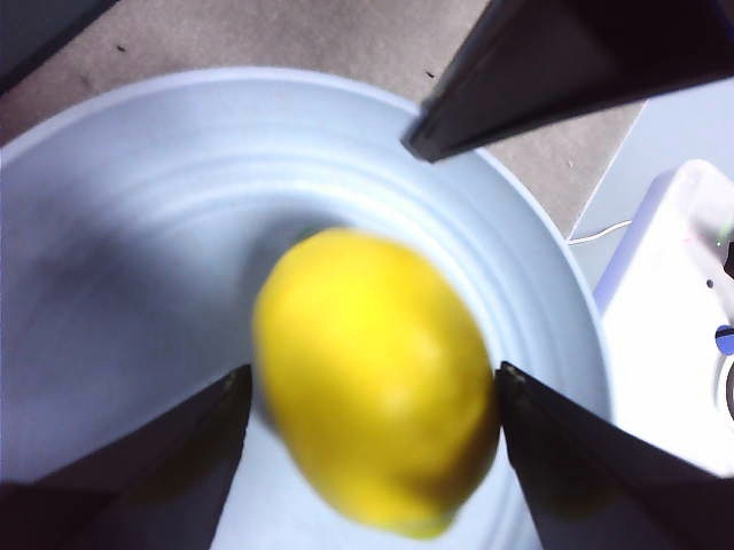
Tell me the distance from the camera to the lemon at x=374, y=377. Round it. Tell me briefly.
12 centimeters or so.
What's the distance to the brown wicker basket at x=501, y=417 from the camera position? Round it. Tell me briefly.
I can't spot any brown wicker basket.
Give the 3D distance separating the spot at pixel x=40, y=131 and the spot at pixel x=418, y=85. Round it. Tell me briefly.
approx 22 centimeters
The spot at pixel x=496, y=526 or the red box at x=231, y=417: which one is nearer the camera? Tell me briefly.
There isn't a red box in this view.
